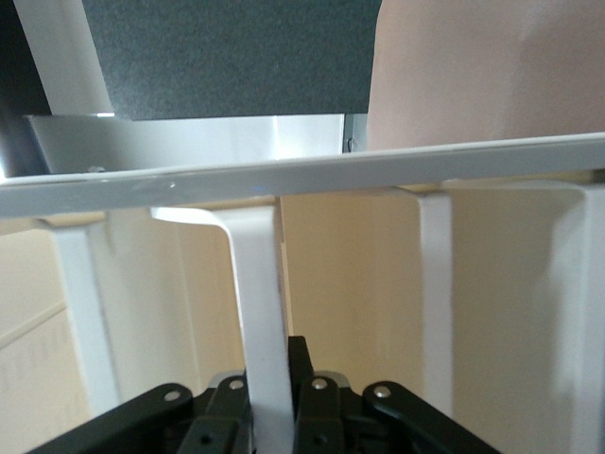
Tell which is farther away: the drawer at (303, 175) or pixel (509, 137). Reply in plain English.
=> It would be pixel (509, 137).
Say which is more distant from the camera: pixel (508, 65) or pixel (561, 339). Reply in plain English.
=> Pixel (508, 65) is deeper.
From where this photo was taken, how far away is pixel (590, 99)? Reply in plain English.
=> The camera is 177 mm from pixel (590, 99).
